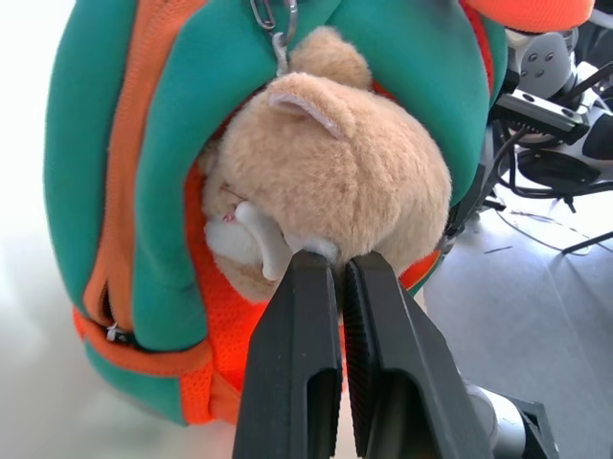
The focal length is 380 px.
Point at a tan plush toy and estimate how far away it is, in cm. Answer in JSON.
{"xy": [322, 167], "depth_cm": 8.4}
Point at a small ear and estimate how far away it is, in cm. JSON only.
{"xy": [301, 95], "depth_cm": 8.4}
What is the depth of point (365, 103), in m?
0.089
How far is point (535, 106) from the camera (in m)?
0.174
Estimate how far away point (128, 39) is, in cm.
9.7
